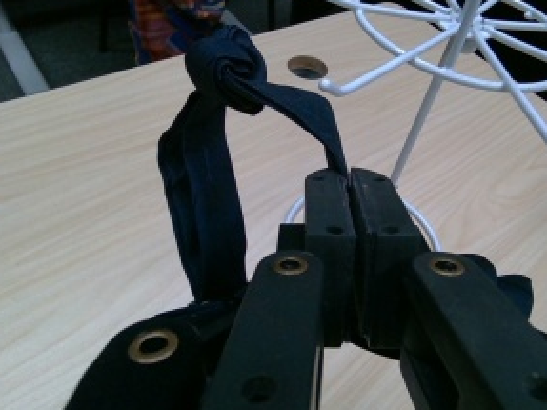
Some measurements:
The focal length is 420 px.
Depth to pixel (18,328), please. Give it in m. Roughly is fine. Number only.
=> 0.28
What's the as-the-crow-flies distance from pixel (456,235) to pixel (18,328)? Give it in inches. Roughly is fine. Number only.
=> 14
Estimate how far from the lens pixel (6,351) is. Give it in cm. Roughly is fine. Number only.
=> 27
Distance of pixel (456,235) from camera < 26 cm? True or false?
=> false
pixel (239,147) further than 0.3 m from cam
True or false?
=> true
